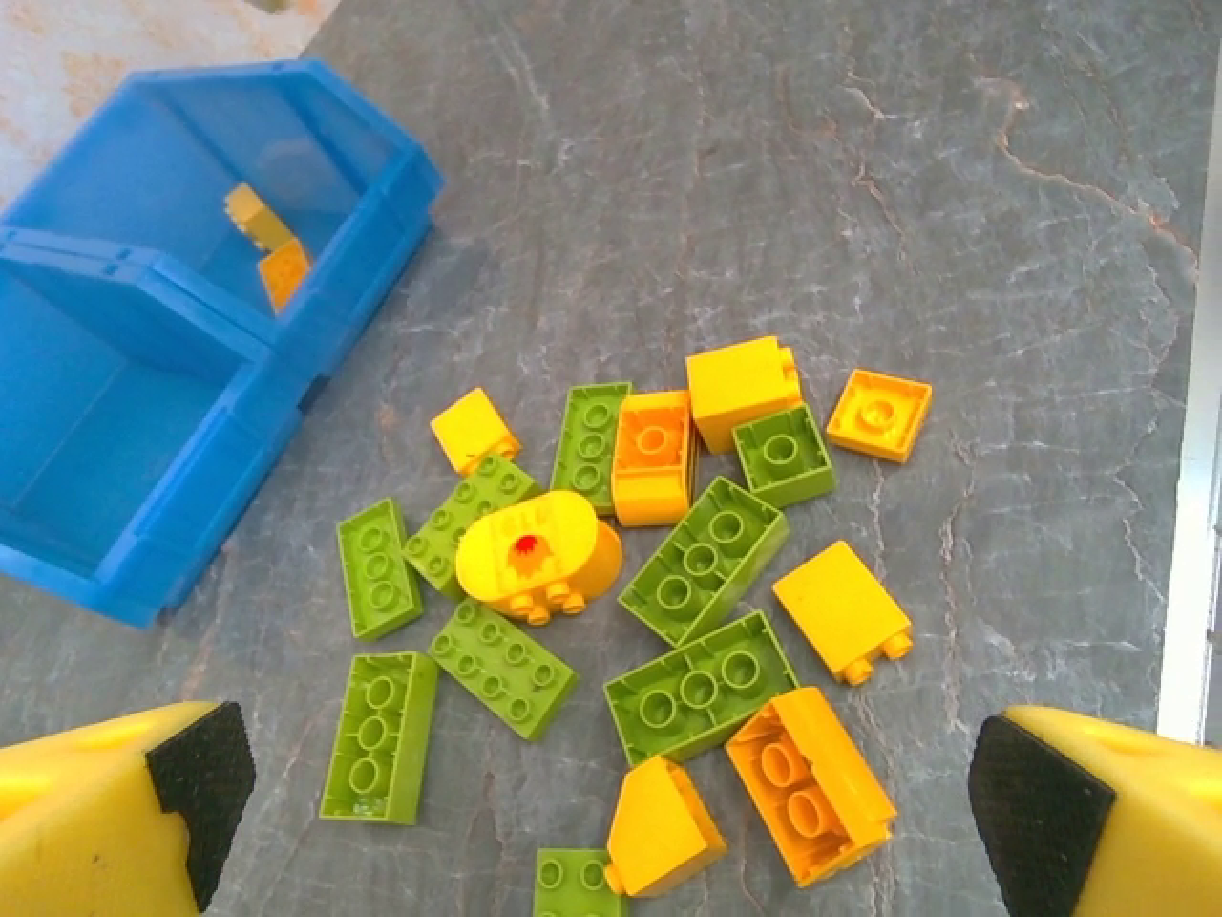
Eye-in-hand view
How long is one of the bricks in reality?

6.4 centimetres

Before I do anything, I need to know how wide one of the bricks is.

3.5 centimetres

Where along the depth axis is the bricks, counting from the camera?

26.8 centimetres

